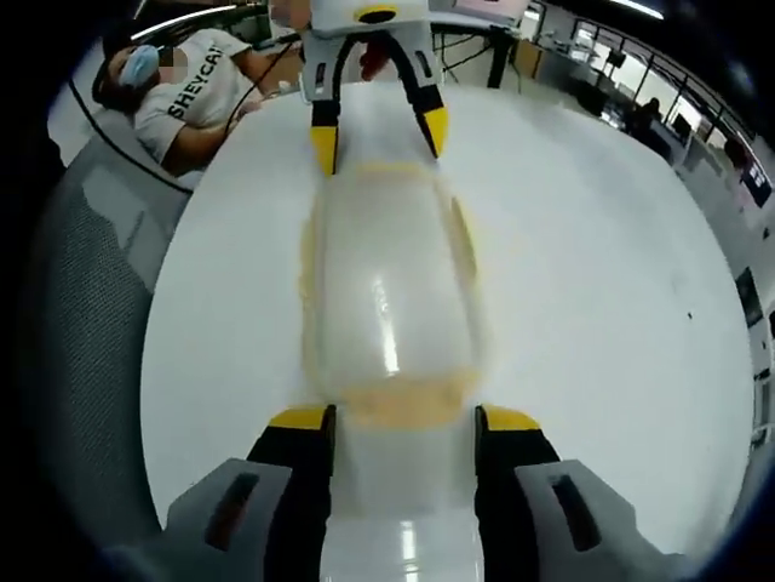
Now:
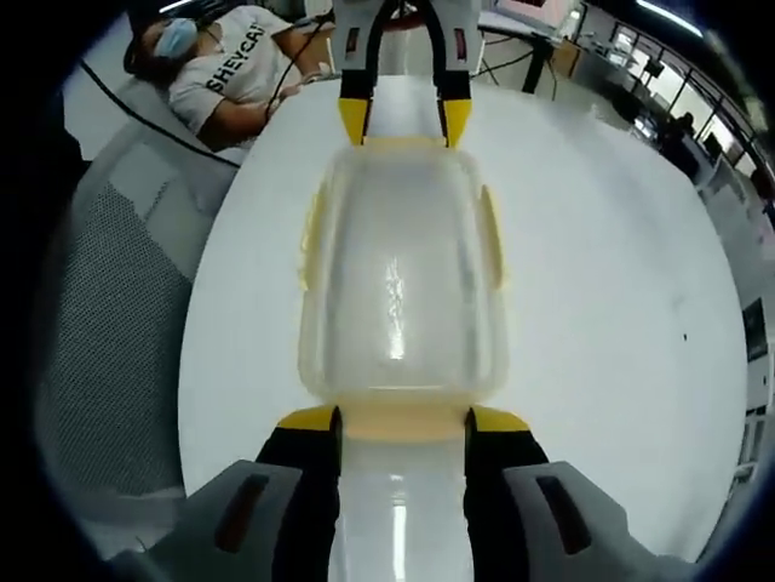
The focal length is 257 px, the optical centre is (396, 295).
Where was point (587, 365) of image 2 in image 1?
[594, 374]
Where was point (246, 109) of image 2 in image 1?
[207, 133]
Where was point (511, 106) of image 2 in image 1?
[482, 105]
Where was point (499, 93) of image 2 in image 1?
[467, 93]
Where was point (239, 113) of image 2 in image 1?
[200, 138]
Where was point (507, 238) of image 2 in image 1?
[487, 239]
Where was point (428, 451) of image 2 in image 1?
[414, 500]
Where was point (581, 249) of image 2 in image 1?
[572, 243]
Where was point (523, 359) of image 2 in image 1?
[520, 379]
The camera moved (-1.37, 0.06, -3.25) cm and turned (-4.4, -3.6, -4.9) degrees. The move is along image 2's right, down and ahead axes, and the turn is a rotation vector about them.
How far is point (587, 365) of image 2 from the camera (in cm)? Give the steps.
Match in image 1: (594, 374)
Lens distortion: too large to triangulate
Depth ~ 16.8 cm
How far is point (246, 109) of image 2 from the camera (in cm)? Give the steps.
Match in image 1: (207, 133)
Lens distortion: too large to triangulate
Depth ~ 43.3 cm
